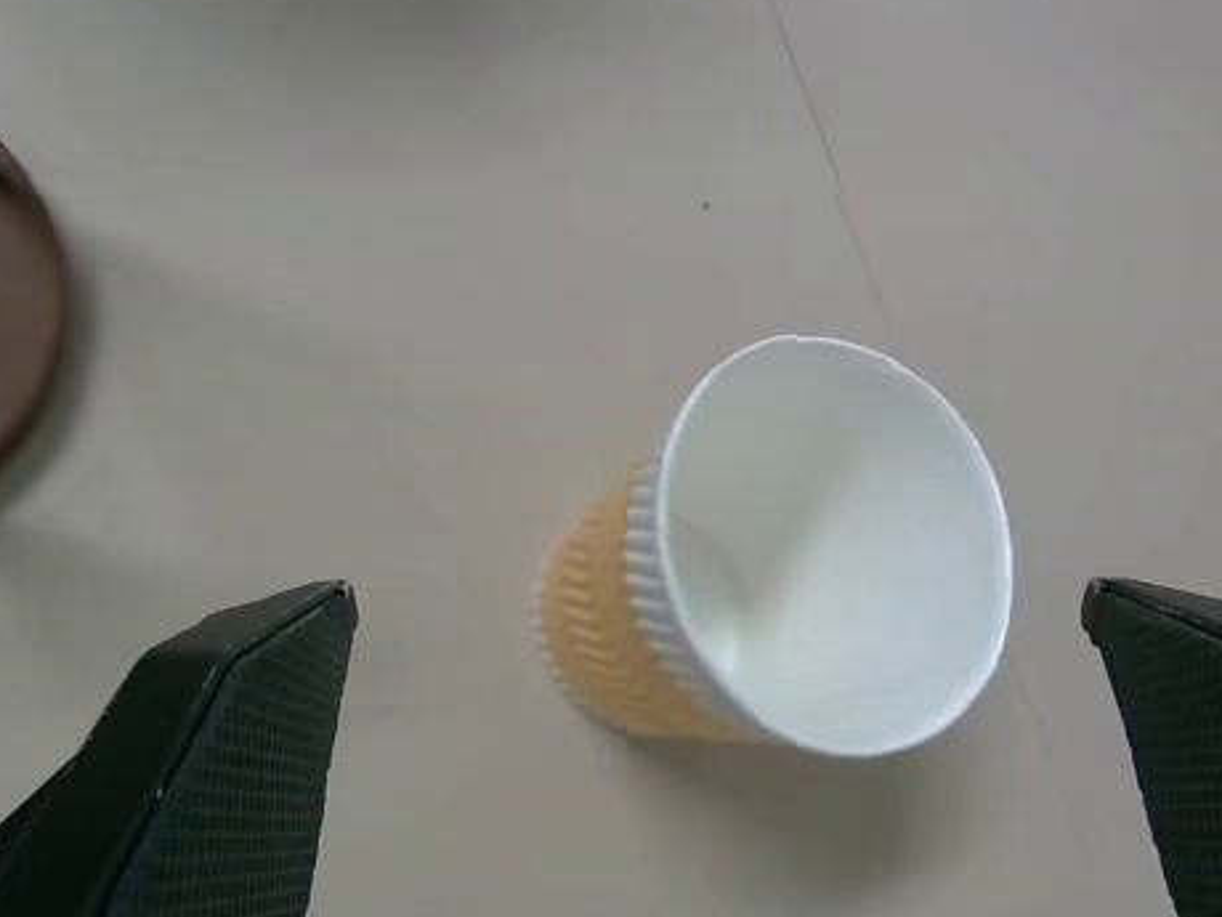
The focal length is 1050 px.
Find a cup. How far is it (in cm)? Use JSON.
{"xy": [795, 578], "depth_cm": 25.2}
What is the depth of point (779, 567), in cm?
25.6
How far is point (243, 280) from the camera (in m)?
0.24
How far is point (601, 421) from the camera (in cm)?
27.2
